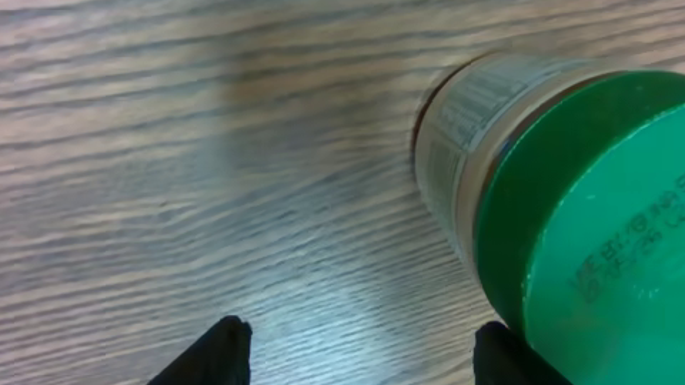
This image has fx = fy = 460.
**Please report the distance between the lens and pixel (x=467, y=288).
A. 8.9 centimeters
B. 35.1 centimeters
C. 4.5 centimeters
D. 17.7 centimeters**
D. 17.7 centimeters

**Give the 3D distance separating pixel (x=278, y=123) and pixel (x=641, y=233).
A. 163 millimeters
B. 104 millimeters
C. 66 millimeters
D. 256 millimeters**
B. 104 millimeters

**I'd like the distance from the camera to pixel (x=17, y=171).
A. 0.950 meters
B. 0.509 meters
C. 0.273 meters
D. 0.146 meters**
D. 0.146 meters

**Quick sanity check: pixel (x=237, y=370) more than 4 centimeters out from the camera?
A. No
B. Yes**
B. Yes

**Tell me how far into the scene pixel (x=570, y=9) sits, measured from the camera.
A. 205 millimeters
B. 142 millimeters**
B. 142 millimeters

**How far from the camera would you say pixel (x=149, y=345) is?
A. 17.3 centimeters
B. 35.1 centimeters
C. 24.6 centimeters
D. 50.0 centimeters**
A. 17.3 centimeters

